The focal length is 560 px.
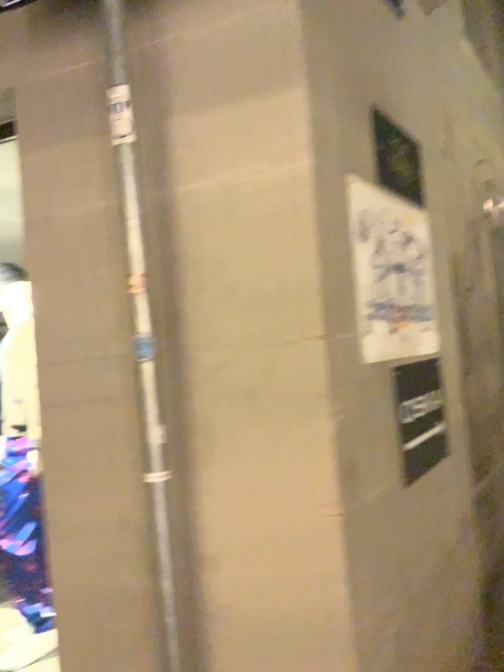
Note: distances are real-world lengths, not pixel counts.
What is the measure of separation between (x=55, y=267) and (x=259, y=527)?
3.20ft

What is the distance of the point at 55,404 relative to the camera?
172 centimetres

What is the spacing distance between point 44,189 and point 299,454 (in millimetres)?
1112

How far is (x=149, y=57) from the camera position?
5.10 ft

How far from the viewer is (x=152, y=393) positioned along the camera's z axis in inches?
65.6

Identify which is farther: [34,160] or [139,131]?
[34,160]

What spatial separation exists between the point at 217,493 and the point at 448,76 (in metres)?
1.87

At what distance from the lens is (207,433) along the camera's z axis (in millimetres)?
1584

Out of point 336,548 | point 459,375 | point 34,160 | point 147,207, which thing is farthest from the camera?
point 459,375

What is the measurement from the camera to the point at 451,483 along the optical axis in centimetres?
181

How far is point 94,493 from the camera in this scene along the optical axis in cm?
170

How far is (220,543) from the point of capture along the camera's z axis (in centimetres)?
155

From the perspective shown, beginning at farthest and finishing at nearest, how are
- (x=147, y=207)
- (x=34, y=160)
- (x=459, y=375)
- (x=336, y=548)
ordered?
(x=459, y=375)
(x=34, y=160)
(x=147, y=207)
(x=336, y=548)

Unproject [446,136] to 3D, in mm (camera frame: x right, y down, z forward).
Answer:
(755, -742, 2174)

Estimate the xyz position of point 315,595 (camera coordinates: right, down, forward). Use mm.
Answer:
(170, 707, 1490)

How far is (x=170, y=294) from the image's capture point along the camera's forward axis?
1614 mm

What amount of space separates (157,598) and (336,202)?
1.32 metres

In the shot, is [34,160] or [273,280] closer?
[273,280]

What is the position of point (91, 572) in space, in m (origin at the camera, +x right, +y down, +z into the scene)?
(-0.48, 0.73, 1.69)

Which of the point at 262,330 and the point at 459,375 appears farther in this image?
the point at 459,375

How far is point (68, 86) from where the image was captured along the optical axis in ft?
5.87

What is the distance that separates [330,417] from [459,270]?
3.15 ft

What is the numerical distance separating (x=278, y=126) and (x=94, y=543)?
1323 mm
